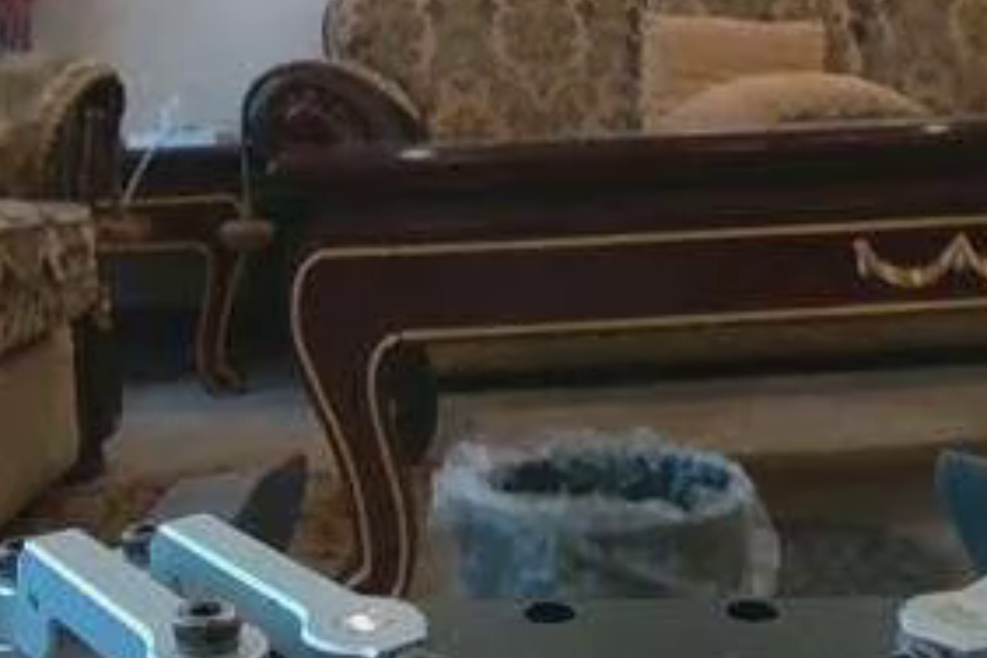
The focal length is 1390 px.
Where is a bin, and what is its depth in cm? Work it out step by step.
Pixel: (537, 523)
Opposite edges: (436, 526), (764, 510)
Apparent size = sqrt((764 - 436)**2 + (526 - 510)**2) = 328 px
True size ~ 24.1 cm
Depth = focal length * true size / apparent size = 1390 * 24.1 / 328 = 102.1 cm
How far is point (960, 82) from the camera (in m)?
3.400
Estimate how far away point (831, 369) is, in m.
2.863
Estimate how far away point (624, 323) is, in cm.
151.8
